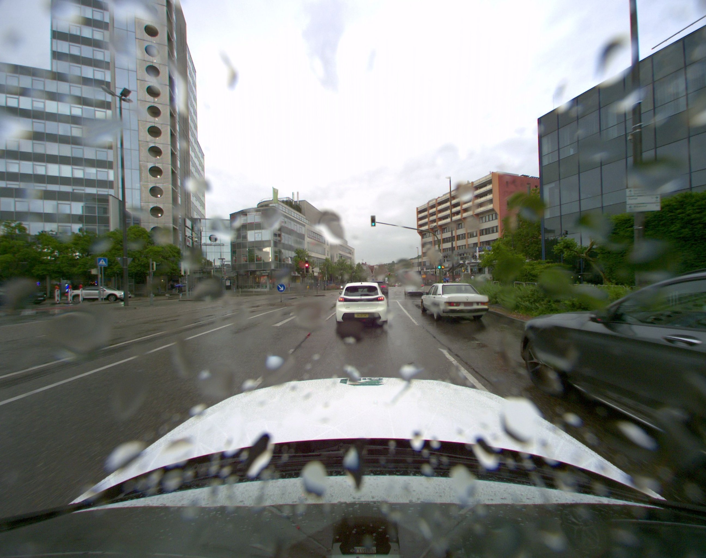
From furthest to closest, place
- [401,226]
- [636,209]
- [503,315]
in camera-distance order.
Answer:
1. [401,226]
2. [503,315]
3. [636,209]

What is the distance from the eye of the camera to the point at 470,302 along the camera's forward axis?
27.9 ft

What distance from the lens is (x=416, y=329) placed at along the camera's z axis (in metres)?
7.87

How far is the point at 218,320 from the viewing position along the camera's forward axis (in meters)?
10.3

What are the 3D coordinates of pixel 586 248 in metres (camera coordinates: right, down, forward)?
(13.81, -1.76, 15.97)

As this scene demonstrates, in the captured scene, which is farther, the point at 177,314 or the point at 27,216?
the point at 27,216

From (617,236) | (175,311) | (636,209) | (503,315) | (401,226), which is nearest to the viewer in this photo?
(636,209)

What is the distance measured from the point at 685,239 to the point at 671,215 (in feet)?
2.92

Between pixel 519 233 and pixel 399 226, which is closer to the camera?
pixel 399 226

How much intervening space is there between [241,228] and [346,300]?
52.3 m

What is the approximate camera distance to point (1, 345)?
6.57m

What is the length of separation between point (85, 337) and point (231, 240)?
52450 millimetres

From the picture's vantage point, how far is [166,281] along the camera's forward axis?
48.6 m

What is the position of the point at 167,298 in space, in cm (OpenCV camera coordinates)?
(-2246, 243, 3119)

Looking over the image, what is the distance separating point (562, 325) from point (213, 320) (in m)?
10.7

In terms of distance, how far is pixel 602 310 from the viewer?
8.85 ft

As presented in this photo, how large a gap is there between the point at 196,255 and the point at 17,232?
88.5 feet

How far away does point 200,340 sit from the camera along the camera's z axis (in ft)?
21.8

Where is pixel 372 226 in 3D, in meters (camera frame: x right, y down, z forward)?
(1.29, -4.42, 23.42)

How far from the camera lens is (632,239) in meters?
10.0

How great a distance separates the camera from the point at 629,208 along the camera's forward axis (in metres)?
7.15

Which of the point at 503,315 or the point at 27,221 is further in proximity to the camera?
the point at 27,221

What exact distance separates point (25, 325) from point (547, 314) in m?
16.2
